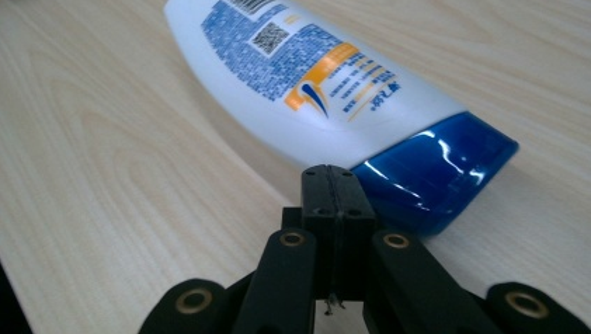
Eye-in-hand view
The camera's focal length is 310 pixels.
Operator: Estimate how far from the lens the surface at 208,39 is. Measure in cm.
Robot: That's 13.9 cm.
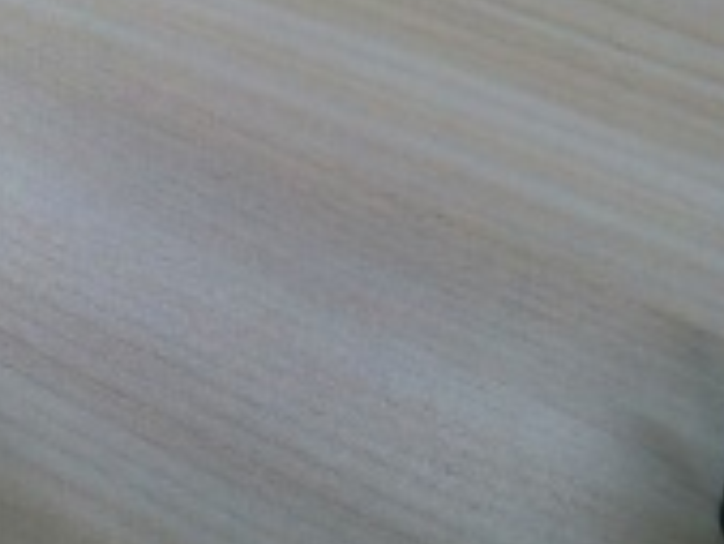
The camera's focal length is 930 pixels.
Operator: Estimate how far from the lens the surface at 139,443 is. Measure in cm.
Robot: That's 9.8 cm.
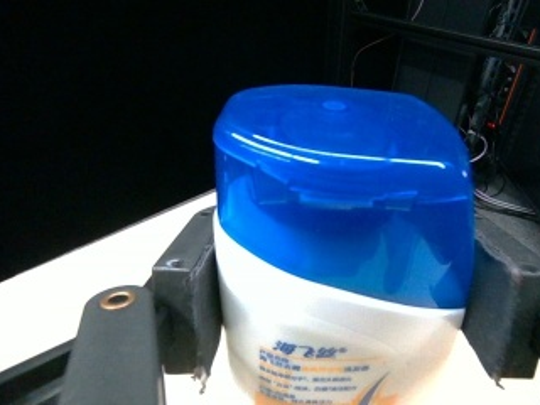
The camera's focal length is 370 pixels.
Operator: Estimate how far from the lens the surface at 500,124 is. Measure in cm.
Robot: That's 156.2 cm.
